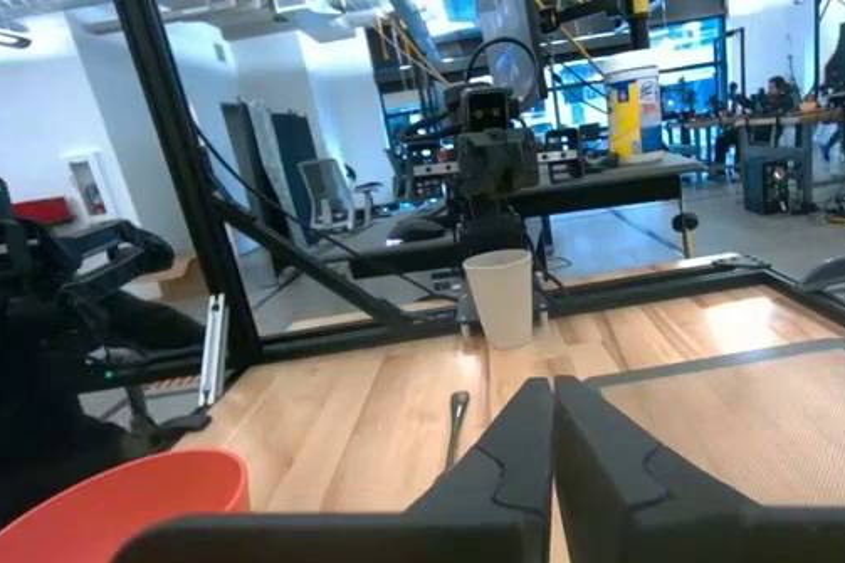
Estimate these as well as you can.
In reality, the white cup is 6.8 centimeters wide.
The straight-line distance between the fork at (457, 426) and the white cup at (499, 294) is 18.4 centimeters.
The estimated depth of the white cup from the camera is 64.1 centimeters.
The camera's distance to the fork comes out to 51.2 centimeters.
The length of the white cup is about 12.8 centimeters.
